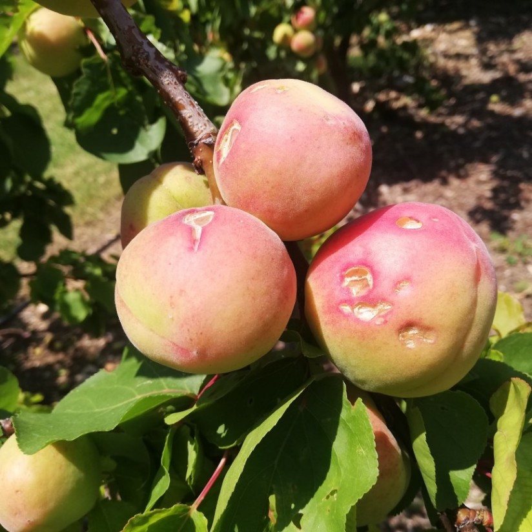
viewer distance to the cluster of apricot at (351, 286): 206 millimetres
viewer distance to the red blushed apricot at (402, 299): 199 millimetres
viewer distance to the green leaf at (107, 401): 253 millimetres
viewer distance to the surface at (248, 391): 235 millimetres
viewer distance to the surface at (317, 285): 213 millimetres
